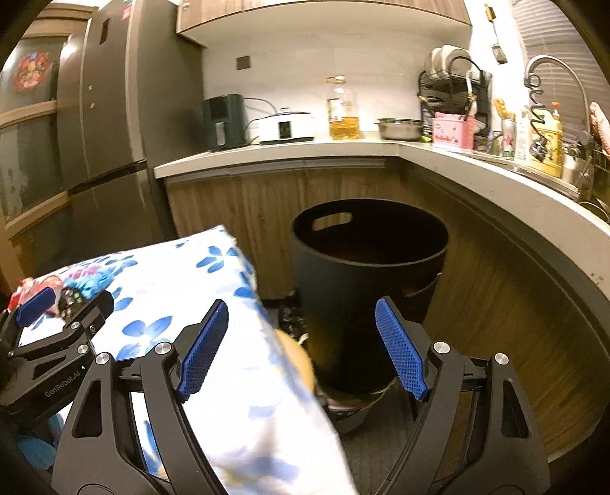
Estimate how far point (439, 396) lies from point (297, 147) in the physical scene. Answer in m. 0.810
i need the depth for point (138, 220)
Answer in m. 0.812
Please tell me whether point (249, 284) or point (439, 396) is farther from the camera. point (249, 284)
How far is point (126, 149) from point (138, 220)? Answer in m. 0.309
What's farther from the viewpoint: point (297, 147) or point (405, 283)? point (297, 147)
